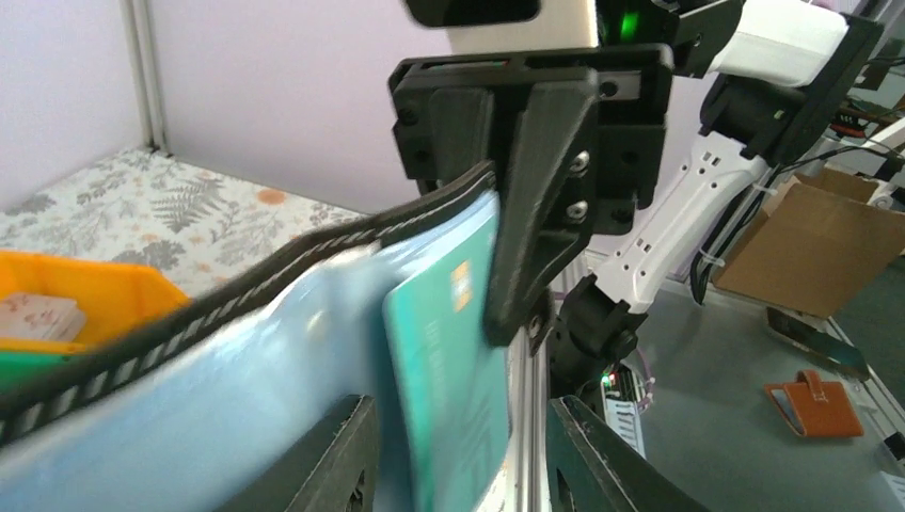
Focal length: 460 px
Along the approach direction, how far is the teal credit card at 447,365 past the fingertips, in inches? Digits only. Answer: 0.6
